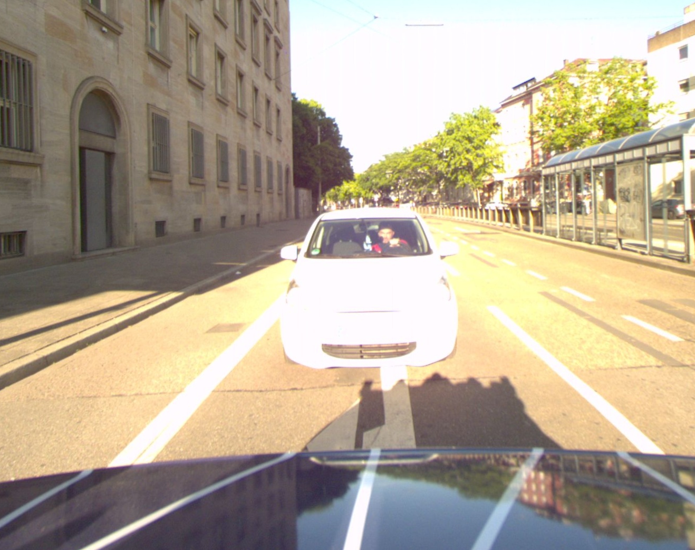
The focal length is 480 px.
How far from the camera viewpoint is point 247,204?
88.4 feet

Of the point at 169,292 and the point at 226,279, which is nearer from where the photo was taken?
the point at 169,292

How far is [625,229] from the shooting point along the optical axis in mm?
11408

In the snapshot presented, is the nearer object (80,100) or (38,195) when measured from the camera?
(38,195)

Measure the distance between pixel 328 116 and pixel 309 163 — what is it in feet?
40.3

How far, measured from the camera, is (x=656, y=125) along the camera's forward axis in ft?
129

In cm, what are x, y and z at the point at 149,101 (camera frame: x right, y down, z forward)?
(-643, -571, 1543)

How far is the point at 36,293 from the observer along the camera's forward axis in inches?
358

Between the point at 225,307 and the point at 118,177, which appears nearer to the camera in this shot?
the point at 225,307

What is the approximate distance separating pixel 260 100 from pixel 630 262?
24.7 meters

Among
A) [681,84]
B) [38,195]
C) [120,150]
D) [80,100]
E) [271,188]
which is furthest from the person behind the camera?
[681,84]

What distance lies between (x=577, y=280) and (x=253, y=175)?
22.3 m

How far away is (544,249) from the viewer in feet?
48.1

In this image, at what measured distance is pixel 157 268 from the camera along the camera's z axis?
1230cm

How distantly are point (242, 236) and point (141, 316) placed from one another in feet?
48.6

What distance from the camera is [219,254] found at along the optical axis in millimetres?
15390

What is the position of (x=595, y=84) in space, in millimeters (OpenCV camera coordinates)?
(21425, -16428, 38289)

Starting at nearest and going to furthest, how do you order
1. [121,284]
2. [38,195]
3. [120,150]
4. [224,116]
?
[121,284] < [38,195] < [120,150] < [224,116]

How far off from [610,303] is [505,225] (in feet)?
54.8

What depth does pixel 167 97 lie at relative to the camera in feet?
54.6

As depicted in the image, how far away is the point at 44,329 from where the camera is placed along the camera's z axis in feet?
22.2

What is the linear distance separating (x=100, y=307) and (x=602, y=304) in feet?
25.6

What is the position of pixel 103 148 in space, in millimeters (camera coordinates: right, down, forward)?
(-6797, -3614, 13536)
